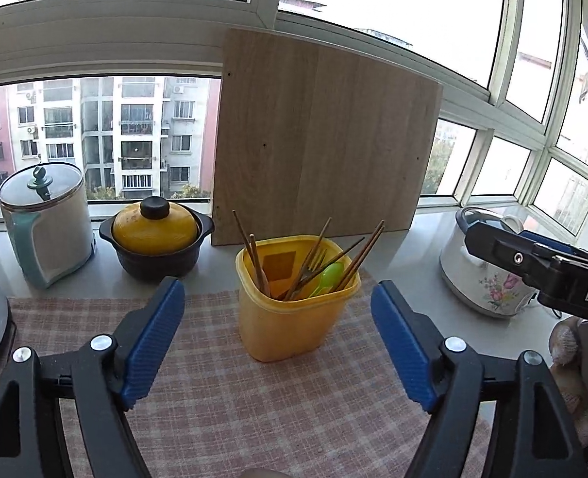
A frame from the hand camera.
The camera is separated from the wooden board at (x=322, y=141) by 573 millimeters.
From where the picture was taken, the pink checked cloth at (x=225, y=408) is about 324 millimeters away.
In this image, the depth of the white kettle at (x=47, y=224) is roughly 333 millimeters.
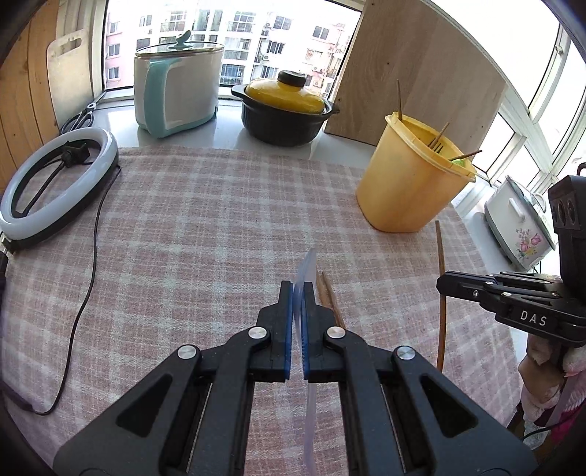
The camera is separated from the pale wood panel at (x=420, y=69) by 358 millimeters.
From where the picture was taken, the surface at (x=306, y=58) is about 437 millimeters away.
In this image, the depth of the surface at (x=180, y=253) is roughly 207 millimeters.
